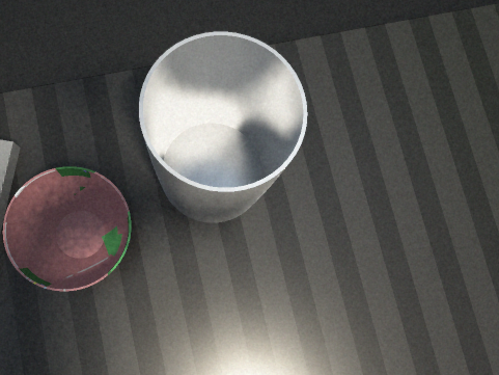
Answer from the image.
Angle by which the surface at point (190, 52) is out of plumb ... 0°
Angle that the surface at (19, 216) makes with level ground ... 65°
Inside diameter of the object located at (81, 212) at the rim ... 9.8cm
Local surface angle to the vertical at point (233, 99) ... 2°
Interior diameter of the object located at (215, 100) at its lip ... 10.0cm
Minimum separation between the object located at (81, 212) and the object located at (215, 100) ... 3.2cm
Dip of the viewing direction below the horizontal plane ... 74°
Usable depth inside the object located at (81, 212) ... 4.0cm
